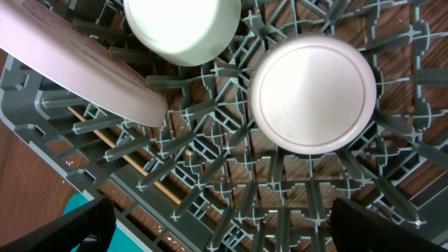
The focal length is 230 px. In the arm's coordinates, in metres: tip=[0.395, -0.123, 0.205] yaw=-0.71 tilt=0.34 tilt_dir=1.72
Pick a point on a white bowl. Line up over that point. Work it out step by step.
White bowl: at (313, 94)
Where the gripper would land: (265, 121)
Error right in the image ≈ 0.044 m
Error up in the image ≈ 0.041 m
Image right, in the arm's axes = (cos(yaw), sin(yaw)) = (cos(-0.71), sin(-0.71)) = (0.758, -0.652)
Image up, in the arm's axes = (-sin(yaw), cos(yaw)) = (0.652, 0.758)
Move = error right * image right + error up * image up = 0.044 * (0.758, -0.652) + 0.041 * (0.652, 0.758) = (0.060, 0.002) m
Target = tip + move = (0.395, -0.123) + (0.060, 0.002) = (0.455, -0.121) m
Length of the move = sqrt(0.060^2 + 0.002^2) = 0.060 m
Already lined up (within 0.02 m)? 0.060 >= 0.02, so no
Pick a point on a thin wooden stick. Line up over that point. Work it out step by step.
Thin wooden stick: at (101, 136)
Where the gripper would land: (265, 121)
Error right in the image ≈ -0.245 m
Error up in the image ≈ -0.034 m
Image right, in the arm's axes = (cos(yaw), sin(yaw)) = (cos(-0.71), sin(-0.71)) = (0.758, -0.652)
Image up, in the arm's axes = (-sin(yaw), cos(yaw)) = (0.652, 0.758)
Move = error right * image right + error up * image up = -0.245 * (0.758, -0.652) + (-0.034) * (0.652, 0.758) = (-0.208, 0.134) m
Target = tip + move = (0.395, -0.123) + (-0.208, 0.134) = (0.187, 0.011) m
Length of the move = sqrt((-0.208)^2 + 0.134^2) = 0.247 m
Already lined up (within 0.02 m)? 0.247 >= 0.02, so no
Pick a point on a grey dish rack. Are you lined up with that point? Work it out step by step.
Grey dish rack: at (36, 115)
Where the gripper would land: (265, 121)
Error right in the image ≈ -0.308 m
Error up in the image ≈ 0.003 m
Image right, in the arm's axes = (cos(yaw), sin(yaw)) = (cos(-0.71), sin(-0.71)) = (0.758, -0.652)
Image up, in the arm's axes = (-sin(yaw), cos(yaw)) = (0.652, 0.758)
Move = error right * image right + error up * image up = -0.308 * (0.758, -0.652) + 0.003 * (0.652, 0.758) = (-0.232, 0.203) m
Target = tip + move = (0.395, -0.123) + (-0.232, 0.203) = (0.163, 0.080) m
Length of the move = sqrt((-0.232)^2 + 0.203^2) = 0.308 m
Lined up (within 0.02 m)? 0.308 >= 0.02, so no
